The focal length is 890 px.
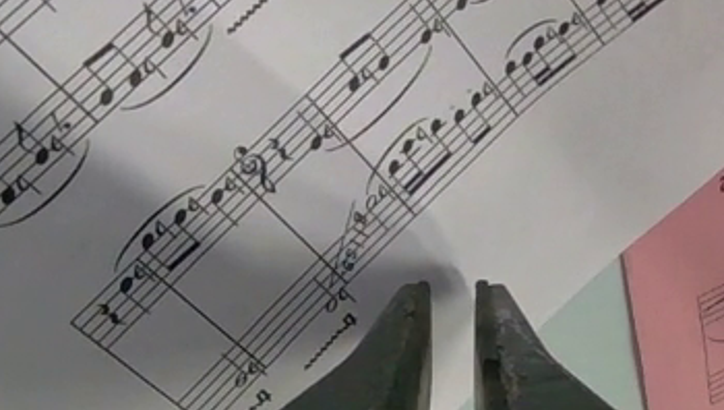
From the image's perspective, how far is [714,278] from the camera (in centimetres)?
17.3

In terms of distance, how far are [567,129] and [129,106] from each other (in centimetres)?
7.2

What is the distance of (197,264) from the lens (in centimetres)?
13.8

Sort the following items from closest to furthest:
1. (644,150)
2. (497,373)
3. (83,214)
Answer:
(497,373) → (83,214) → (644,150)

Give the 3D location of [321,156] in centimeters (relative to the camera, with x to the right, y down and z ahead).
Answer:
(-0.6, -0.8, 13.9)

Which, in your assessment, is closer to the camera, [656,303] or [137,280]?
[137,280]

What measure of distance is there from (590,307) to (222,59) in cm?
8.2

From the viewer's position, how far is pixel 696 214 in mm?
167

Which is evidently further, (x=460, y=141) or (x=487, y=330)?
(x=460, y=141)

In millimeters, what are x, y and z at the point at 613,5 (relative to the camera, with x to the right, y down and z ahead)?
(43, -34, 147)

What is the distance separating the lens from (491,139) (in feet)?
0.483

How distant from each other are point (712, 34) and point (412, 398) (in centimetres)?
9.1

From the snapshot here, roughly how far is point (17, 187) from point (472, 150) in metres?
0.068

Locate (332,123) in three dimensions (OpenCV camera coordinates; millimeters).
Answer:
(-4, -13, 138)

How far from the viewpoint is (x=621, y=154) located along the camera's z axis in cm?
15.6

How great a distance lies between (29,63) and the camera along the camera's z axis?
0.122 metres

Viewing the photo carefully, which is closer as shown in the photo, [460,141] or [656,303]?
[460,141]

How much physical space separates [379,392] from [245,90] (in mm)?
55

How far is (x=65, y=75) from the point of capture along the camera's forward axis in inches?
4.88

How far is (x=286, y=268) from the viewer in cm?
14.3

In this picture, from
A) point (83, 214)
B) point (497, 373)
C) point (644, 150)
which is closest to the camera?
point (497, 373)

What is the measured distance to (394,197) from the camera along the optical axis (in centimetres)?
14.5

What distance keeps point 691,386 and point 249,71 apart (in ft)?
0.371
